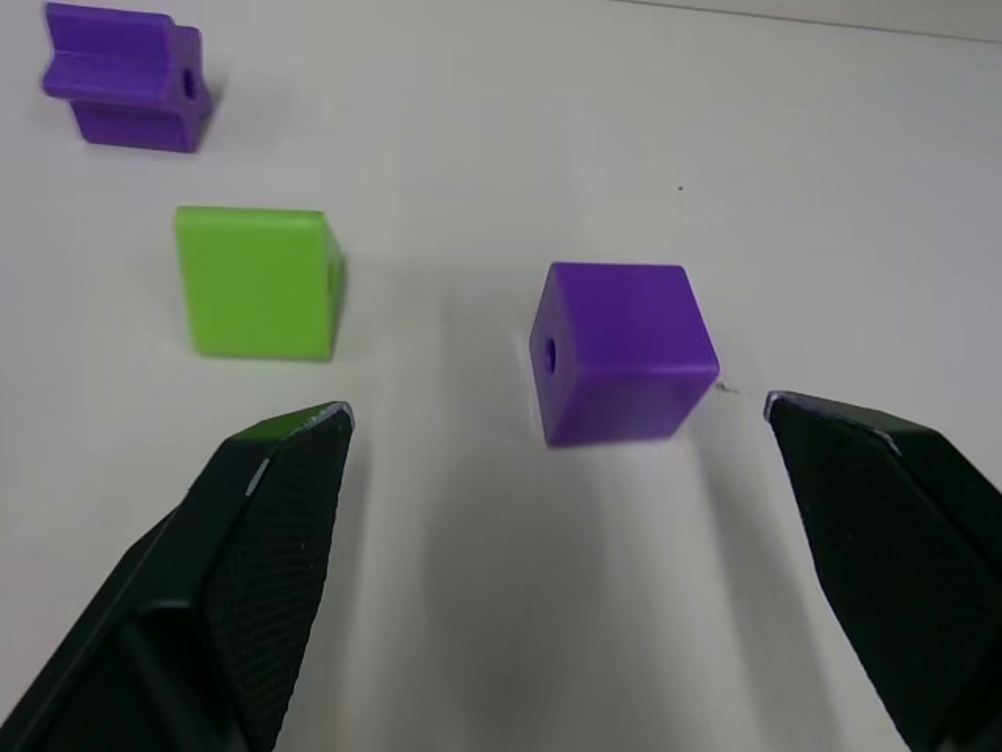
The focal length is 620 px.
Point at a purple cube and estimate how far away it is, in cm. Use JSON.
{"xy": [619, 353], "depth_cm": 11.5}
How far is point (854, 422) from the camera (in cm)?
8.0
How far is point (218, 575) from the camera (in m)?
0.059
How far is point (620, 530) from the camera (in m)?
0.129
